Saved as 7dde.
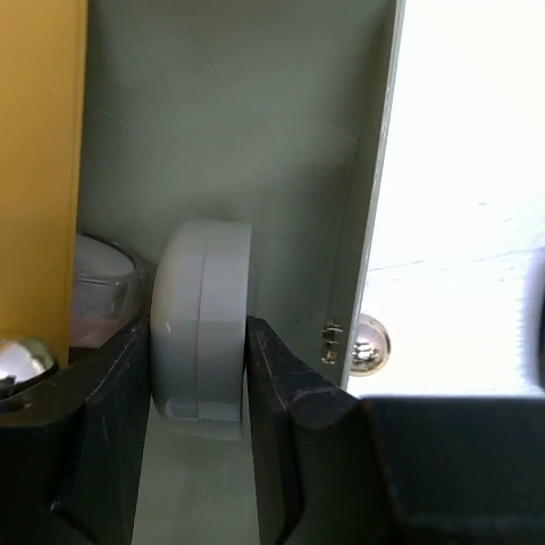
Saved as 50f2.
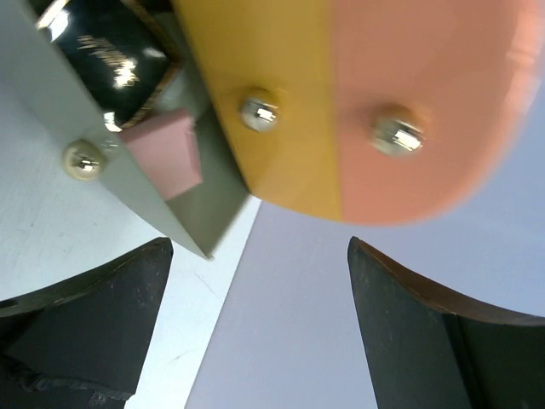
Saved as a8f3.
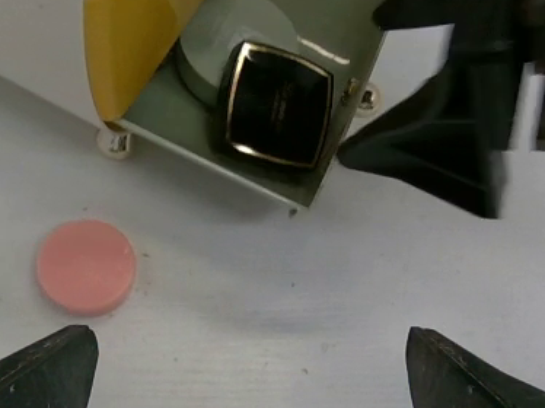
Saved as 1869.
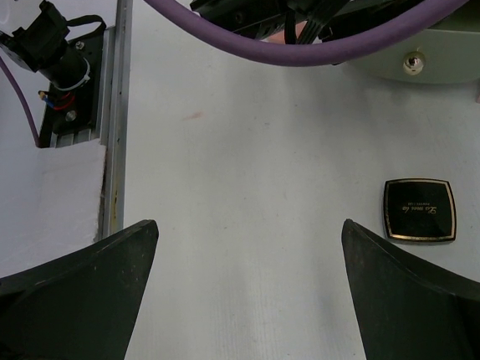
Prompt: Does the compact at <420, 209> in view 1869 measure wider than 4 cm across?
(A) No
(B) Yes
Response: (B) Yes

